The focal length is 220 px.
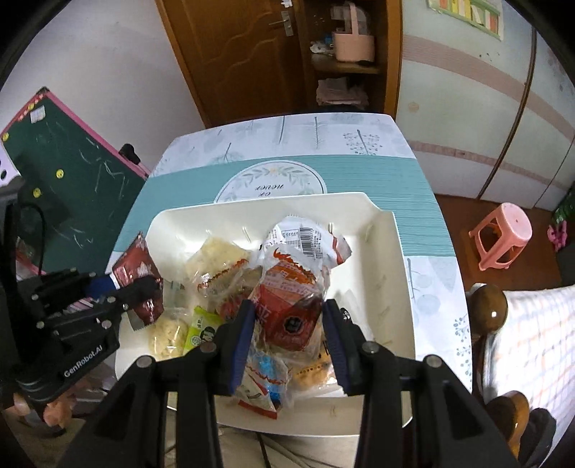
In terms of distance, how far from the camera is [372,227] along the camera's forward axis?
0.27 meters

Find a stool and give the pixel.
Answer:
(503,234)

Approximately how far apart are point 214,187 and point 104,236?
473 mm

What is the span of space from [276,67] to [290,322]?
158.0 cm

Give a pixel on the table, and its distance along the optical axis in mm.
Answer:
[428,187], 336 mm

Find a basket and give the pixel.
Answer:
(354, 45)

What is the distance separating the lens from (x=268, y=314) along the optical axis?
11.4 centimetres

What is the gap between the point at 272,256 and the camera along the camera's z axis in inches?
5.50

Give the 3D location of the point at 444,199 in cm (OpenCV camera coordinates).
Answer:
(97.4, -29.7, 109.7)

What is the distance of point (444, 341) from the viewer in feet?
0.69

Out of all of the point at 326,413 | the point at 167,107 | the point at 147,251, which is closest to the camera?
the point at 147,251

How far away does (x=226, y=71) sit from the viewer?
1122 mm

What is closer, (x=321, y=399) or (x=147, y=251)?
(x=147, y=251)

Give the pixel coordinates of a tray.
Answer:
(399,252)

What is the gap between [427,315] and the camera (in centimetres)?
23.4

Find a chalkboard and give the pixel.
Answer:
(72,180)

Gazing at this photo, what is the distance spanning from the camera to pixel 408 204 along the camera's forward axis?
324 millimetres

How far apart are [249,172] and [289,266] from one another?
1.110ft

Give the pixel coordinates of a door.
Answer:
(234,54)

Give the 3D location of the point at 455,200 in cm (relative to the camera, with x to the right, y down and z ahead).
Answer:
(106.9, -30.0, 108.4)

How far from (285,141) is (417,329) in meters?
0.44

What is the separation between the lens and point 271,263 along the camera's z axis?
135 millimetres

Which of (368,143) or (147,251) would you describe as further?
(368,143)
